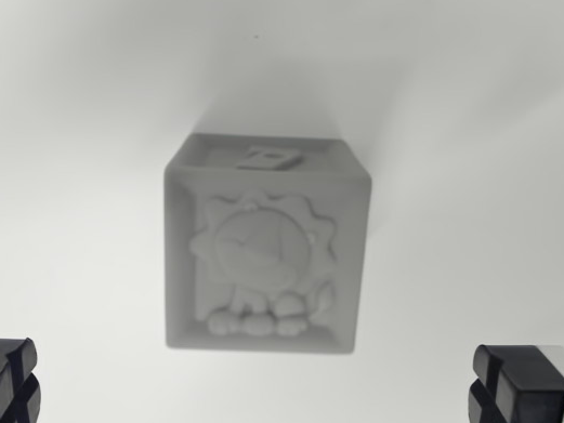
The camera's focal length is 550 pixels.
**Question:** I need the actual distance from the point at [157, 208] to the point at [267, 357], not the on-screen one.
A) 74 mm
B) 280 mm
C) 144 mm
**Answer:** A)

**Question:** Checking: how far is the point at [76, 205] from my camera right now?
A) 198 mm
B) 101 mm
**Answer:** A)

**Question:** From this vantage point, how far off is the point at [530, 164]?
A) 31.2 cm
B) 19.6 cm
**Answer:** B)

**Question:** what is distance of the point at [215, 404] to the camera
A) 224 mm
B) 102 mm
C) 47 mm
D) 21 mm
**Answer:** A)

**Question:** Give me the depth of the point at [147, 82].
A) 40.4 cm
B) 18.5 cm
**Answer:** B)

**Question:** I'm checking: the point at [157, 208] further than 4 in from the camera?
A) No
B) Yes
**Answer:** B)

